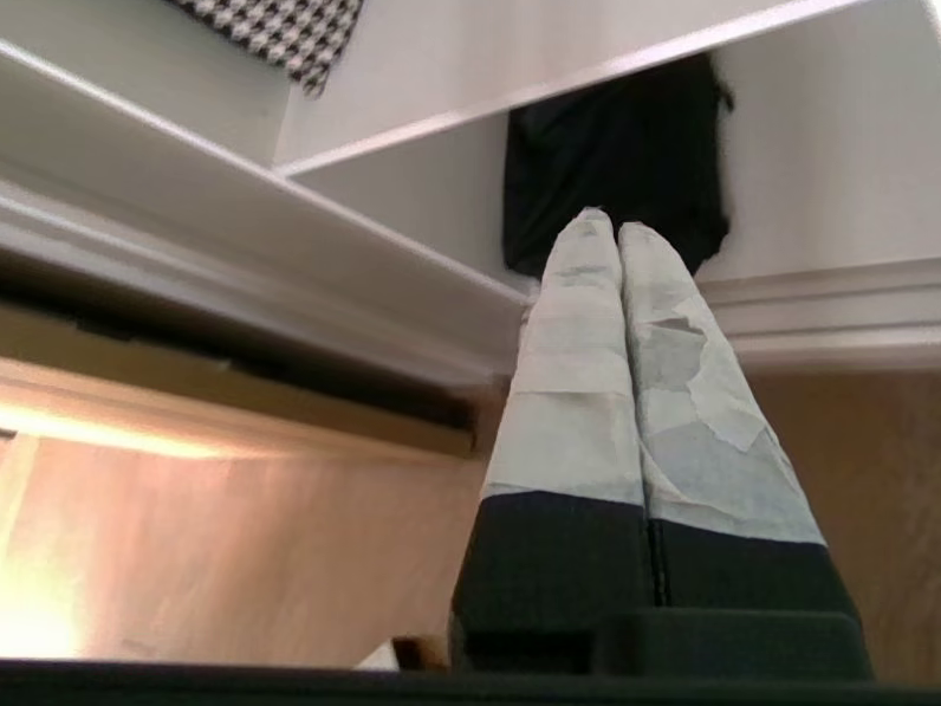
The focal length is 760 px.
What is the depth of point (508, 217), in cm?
108.9
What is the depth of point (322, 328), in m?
0.949
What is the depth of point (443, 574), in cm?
118.2
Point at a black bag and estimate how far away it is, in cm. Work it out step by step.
Pixel: (610, 142)
Opposite edges: (505, 169), (718, 163)
Size in the image = √((718 − 505)² + (169 − 163)²) = 213 px
Actual size ≈ 30.7 cm
Depth = focal length × actual size ÷ size in the image = 760 × 30.7 ÷ 213 = 109.5 cm
